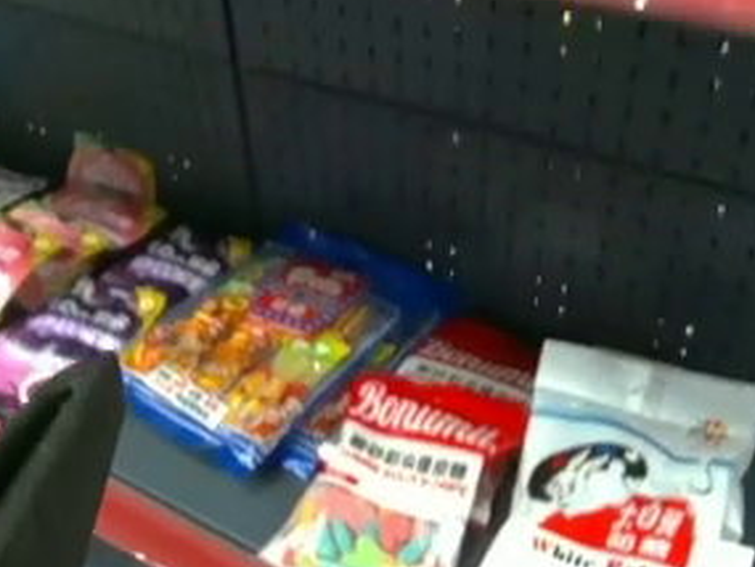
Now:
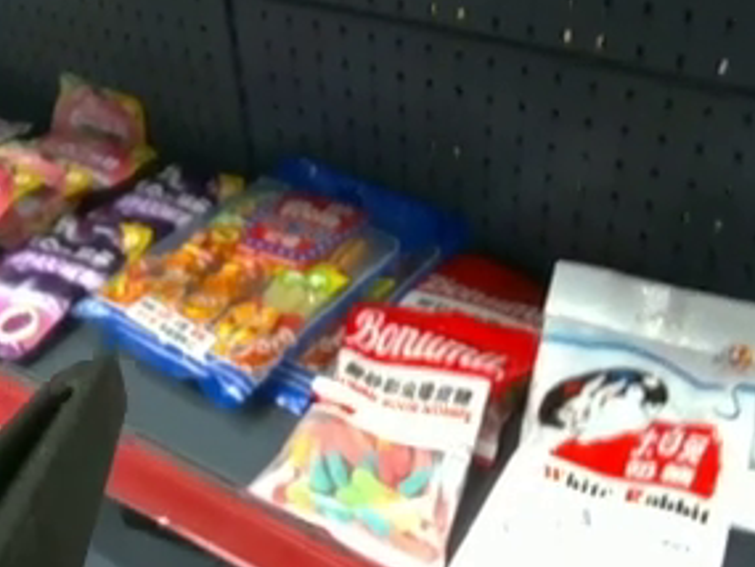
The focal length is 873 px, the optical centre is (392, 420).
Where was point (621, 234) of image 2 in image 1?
[606, 304]
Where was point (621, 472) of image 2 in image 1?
[602, 544]
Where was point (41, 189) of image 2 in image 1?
[59, 253]
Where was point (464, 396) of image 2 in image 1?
[460, 469]
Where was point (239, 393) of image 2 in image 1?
[251, 462]
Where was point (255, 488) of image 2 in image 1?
[266, 553]
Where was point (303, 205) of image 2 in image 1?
[307, 272]
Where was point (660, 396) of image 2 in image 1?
[640, 470]
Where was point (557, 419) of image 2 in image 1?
[545, 493]
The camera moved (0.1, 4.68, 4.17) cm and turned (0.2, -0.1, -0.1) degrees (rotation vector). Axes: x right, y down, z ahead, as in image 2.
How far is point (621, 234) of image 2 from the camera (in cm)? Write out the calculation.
Match in image 1: (606, 304)
Lens distortion: small
Without the rotation = (606, 304) rotated by (-0.2, 0.1, 0.1) degrees = (608, 307)
Disparity in y = 307 − 234 = 73 px
Pixels from centre = 307 − 420 = -113 px
Depth = (focal length × move down − pixels from centre × move ahead) ÷ disparity = (873 × 4.68 − (-113) × 4.17) ÷ 73 = (4085.64 − (-471.21)) ÷ 73 = 4556.85 ÷ 73 = 62.4 cm
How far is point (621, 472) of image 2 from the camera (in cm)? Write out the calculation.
Match in image 1: (602, 544)
Lens distortion: small
Without the rotation = (602, 544) rotated by (-0.2, 0.1, 0.1) degrees = (603, 548)
Disparity in y = 548 − 472 = 76 px
Pixels from centre = 548 − 420 = 128 px
Depth = (focal length × move down − pixels from centre × move ahead) ÷ disparity = (873 × 4.68 − 128 × 4.17) ÷ 76 = (4085.64 − 533.76) ÷ 76 = 3551.88 ÷ 76 = 46.7 cm
